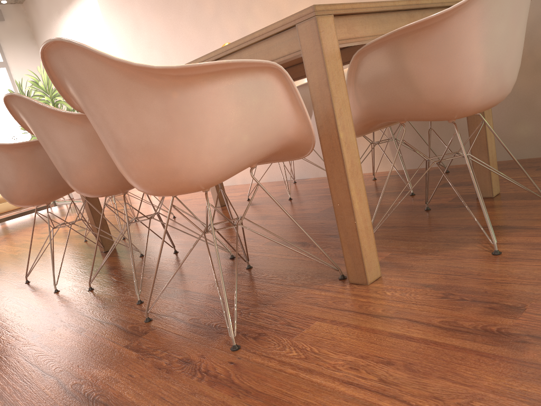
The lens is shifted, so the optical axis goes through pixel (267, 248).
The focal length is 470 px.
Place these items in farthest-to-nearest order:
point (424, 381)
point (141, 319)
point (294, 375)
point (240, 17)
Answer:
point (240, 17)
point (141, 319)
point (294, 375)
point (424, 381)

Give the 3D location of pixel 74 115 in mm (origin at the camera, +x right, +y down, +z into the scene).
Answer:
(-675, -465, 1634)

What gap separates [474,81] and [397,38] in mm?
262

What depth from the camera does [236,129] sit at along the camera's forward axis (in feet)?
4.01

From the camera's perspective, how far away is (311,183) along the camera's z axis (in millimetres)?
3536

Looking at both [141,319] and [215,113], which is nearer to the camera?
[215,113]

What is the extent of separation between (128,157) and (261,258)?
2.85 feet

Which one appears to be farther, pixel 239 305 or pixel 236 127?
pixel 239 305

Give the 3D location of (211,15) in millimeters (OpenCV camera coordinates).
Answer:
(-470, -1973, 3955)

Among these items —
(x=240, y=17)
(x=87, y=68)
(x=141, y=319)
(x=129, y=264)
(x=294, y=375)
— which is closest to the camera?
(x=294, y=375)

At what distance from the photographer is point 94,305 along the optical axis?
193 cm

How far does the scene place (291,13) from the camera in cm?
337

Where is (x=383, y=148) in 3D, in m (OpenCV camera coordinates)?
(0.81, -0.69, 3.22)

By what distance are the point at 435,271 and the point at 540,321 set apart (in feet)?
1.36

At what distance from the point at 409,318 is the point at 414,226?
2.65ft

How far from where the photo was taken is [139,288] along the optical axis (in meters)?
2.01

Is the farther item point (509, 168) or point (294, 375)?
point (509, 168)

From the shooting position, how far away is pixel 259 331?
4.34 ft

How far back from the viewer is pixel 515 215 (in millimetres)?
1742

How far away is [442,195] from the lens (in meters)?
2.28

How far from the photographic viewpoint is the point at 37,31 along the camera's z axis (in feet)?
26.8

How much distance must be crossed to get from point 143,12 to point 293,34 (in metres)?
3.94

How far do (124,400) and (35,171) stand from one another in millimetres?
1500
